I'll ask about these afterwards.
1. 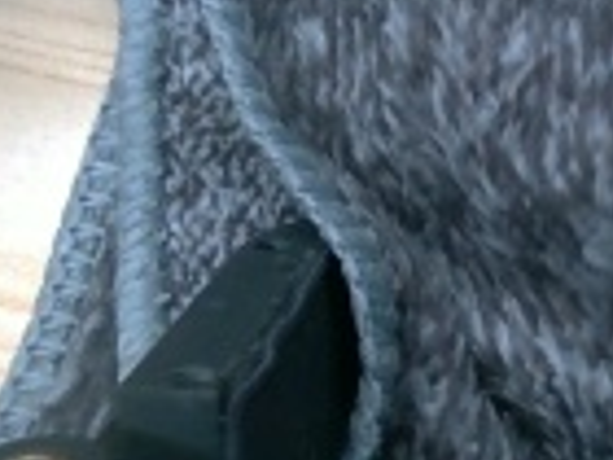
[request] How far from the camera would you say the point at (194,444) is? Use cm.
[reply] Approx. 7 cm.
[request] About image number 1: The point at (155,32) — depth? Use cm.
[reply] Approx. 11 cm.
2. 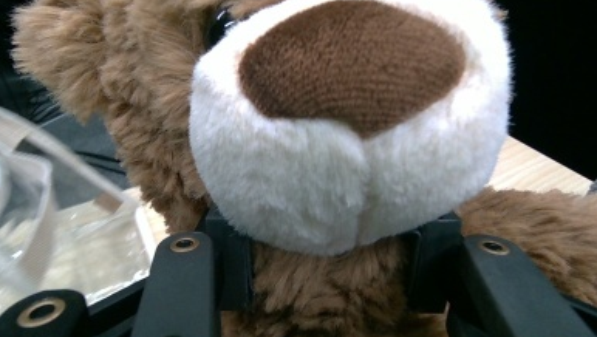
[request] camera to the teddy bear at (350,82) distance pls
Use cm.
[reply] Approx. 6 cm.
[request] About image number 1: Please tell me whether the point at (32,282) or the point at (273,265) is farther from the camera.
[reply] The point at (32,282).
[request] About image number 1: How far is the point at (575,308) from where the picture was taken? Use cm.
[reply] Approx. 9 cm.
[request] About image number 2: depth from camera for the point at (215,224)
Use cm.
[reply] Approx. 8 cm.
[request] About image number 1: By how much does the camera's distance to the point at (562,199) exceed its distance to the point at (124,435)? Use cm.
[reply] Approx. 2 cm.
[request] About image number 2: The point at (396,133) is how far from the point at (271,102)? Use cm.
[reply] Approx. 2 cm.
